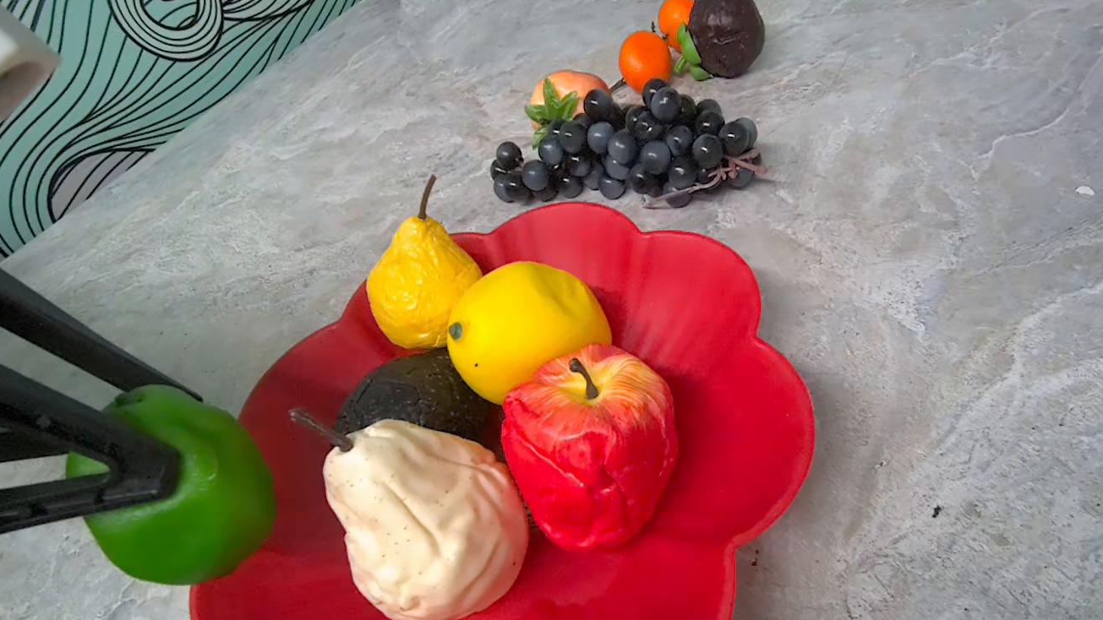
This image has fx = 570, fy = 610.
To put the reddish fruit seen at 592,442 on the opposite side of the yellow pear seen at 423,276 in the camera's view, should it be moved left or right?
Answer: Left
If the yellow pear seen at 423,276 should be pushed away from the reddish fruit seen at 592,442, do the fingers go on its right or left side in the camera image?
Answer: Right
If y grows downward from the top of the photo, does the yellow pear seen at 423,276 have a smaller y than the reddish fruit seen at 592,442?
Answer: Yes
